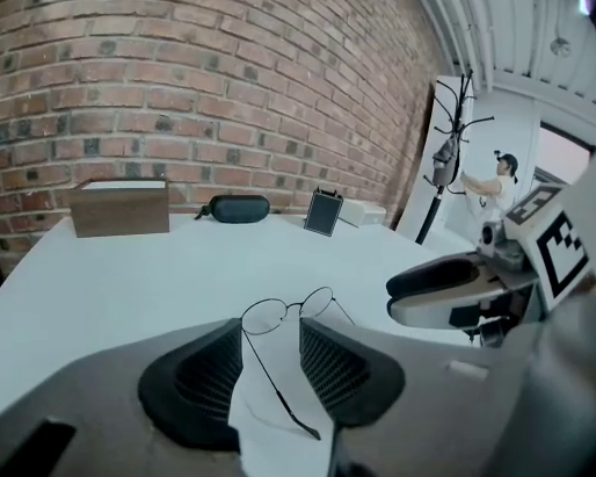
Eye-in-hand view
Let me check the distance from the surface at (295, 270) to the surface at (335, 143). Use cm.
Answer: 56.7cm
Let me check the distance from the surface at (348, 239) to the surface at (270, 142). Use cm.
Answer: 38.8cm
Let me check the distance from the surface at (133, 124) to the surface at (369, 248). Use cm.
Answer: 71.0cm
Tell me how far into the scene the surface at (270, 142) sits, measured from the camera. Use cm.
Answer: 48.7cm
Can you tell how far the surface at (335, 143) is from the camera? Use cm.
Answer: 65.0cm
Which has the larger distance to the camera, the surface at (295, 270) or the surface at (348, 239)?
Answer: The surface at (348, 239)
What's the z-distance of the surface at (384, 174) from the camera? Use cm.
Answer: 99.8cm
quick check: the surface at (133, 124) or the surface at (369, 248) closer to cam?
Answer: The surface at (133, 124)
